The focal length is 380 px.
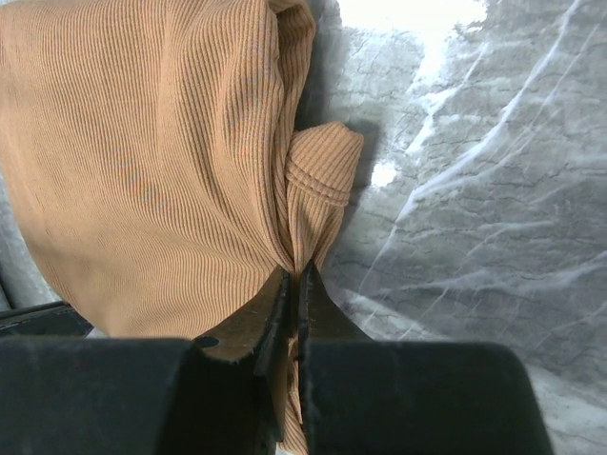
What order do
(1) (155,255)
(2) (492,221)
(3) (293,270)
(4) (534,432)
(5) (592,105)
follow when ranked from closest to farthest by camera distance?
(4) (534,432)
(5) (592,105)
(2) (492,221)
(3) (293,270)
(1) (155,255)

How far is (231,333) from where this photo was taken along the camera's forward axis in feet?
0.26

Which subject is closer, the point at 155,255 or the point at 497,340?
the point at 497,340

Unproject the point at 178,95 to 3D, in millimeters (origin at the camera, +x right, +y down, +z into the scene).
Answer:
(-42, -44, 125)

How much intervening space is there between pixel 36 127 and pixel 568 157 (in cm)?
21.3

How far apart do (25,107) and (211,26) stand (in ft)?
0.39

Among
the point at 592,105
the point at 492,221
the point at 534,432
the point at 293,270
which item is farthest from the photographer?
the point at 293,270

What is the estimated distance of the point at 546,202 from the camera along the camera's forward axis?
3.94 inches

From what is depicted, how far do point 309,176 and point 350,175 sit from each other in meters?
0.01

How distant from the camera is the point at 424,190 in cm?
11.7

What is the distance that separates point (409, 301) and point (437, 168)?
0.05m

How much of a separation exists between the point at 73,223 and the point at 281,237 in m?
0.13

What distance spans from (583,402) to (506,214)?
68mm

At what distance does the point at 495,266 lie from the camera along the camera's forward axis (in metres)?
0.12

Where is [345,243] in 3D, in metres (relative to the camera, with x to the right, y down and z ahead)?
(0.016, 0.006, 0.142)

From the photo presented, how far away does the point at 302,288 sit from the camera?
0.11m

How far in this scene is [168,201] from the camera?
0.15 meters

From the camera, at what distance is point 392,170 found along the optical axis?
120mm

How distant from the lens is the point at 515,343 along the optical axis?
121 mm

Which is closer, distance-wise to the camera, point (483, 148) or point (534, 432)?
point (534, 432)

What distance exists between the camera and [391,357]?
0.107ft

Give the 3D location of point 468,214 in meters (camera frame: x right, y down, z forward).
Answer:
(0.050, -0.004, 0.113)

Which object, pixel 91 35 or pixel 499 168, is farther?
pixel 91 35
